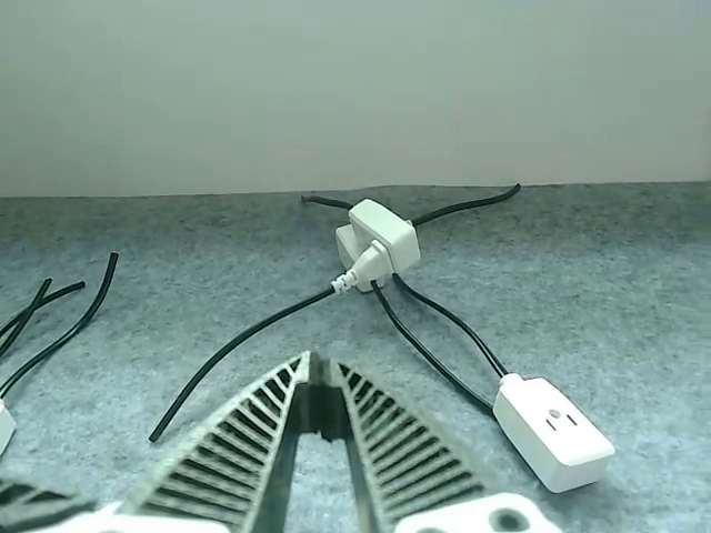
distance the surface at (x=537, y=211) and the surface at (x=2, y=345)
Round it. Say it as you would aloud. Thirty-nine centimetres
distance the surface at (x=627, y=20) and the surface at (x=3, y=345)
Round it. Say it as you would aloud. Forty-eight centimetres
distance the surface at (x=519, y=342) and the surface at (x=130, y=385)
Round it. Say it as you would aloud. Twenty-two centimetres
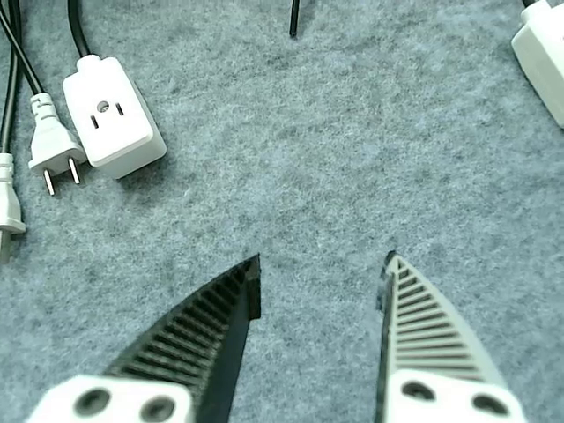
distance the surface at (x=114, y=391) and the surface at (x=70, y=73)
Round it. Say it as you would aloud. Eighteen centimetres
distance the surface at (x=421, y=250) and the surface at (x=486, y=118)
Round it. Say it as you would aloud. Seven centimetres
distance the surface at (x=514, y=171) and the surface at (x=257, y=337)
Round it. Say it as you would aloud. Thirteen centimetres
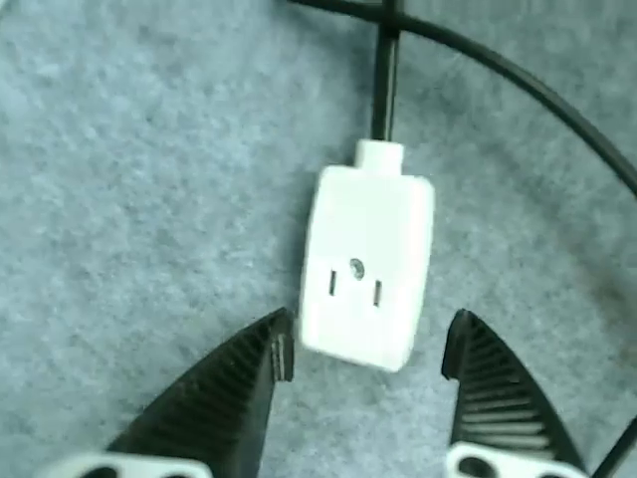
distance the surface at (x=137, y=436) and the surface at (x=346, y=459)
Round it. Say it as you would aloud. Ten centimetres
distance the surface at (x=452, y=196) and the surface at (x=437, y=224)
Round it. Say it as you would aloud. One centimetre
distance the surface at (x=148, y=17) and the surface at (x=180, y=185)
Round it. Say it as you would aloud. Four centimetres
